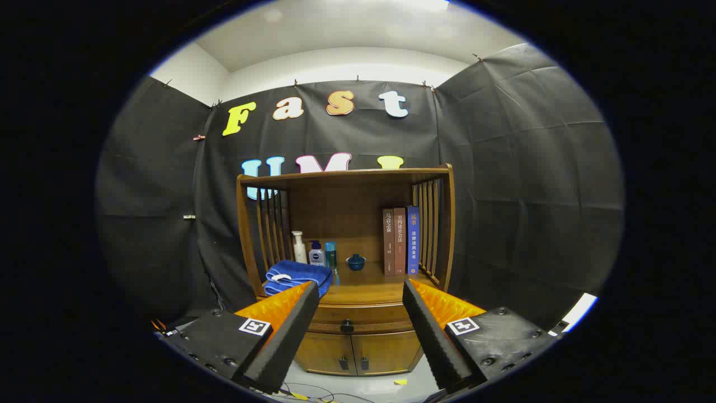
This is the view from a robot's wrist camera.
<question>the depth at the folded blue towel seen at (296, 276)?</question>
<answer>0.479 m.</answer>
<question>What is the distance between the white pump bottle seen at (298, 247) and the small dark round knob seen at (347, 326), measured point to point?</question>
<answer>0.364 m.</answer>
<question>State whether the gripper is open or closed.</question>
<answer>It is open.</answer>
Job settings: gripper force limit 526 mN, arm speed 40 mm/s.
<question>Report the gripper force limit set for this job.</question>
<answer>526 mN</answer>
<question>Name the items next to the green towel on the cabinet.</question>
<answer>The towel is blue, not green; bottles are next to it.</answer>
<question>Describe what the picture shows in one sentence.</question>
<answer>A fisheye view past two gripper jaws shows a wooden cabinet holding a blue towel, bottles, a small teal pot and books, in front of black curtains with colorful letters.</answer>
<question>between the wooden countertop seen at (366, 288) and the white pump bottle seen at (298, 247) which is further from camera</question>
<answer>The white pump bottle.</answer>
